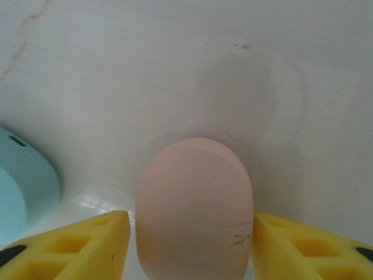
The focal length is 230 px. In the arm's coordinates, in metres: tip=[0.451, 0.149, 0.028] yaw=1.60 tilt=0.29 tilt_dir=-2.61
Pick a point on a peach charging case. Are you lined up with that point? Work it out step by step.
Peach charging case: pixel (195, 204)
Where the gripper would land: (188, 222)
Error right in the image ≈ 0.005 m
Error up in the image ≈ 0.018 m
Image right, in the arm's axes = (cos(yaw), sin(yaw)) = (cos(1.60), sin(1.60)) = (-0.029, 1.000)
Image up, in the arm's axes = (-sin(yaw), cos(yaw)) = (-1.000, -0.029)
Move = error right · image right + error up · image up = 0.005 · (-0.029, 1.000) + 0.018 · (-1.000, -0.029) = (-0.018, 0.004) m
New position = tip + move = (0.451, 0.149) + (-0.018, 0.004) = (0.433, 0.153) m
Distance to move = √((-0.018)² + 0.004²) = 0.018 m
Lined up (within 0.02 m)? 0.018 < 0.02, so yes
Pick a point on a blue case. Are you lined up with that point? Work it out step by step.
Blue case: pixel (23, 193)
Where the gripper would land: (188, 222)
Error right in the image ≈ -0.064 m
Error up in the image ≈ 0.014 m
Image right, in the arm's axes = (cos(yaw), sin(yaw)) = (cos(1.60), sin(1.60)) = (-0.029, 1.000)
Image up, in the arm's axes = (-sin(yaw), cos(yaw)) = (-1.000, -0.029)
Move = error right · image right + error up · image up = -0.064 · (-0.029, 1.000) + 0.014 · (-1.000, -0.029) = (-0.012, -0.064) m
New position = tip + move = (0.451, 0.149) + (-0.012, -0.064) = (0.439, 0.085) m
Distance to move = √((-0.012)² + (-0.064)²) = 0.065 m
Lined up (within 0.02 m)? 0.065 ≥ 0.02, so no
